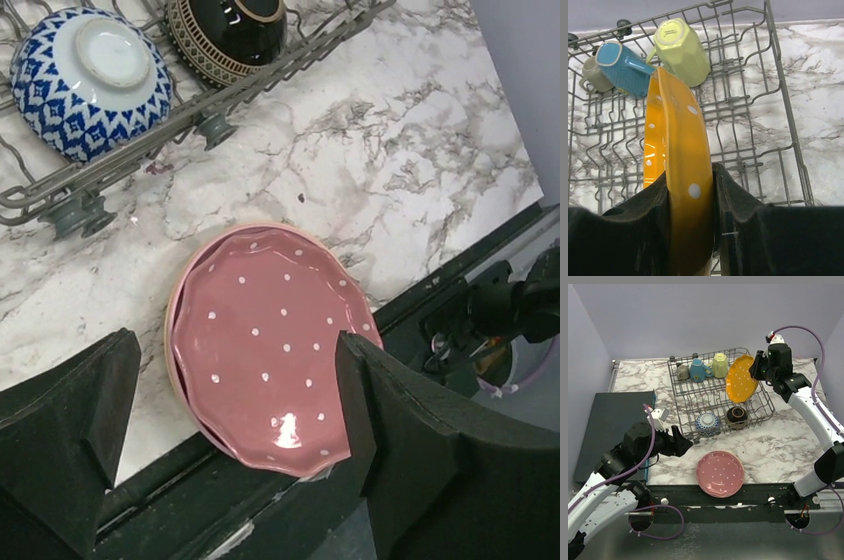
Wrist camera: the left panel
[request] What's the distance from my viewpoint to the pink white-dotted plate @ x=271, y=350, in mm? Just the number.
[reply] 373
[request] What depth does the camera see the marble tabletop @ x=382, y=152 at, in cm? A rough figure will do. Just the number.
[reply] 53
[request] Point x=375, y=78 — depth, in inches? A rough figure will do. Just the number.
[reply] 22
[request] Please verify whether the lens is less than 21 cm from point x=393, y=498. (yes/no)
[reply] yes
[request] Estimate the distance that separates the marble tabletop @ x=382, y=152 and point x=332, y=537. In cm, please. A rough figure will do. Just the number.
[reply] 41
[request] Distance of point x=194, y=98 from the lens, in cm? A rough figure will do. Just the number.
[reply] 40
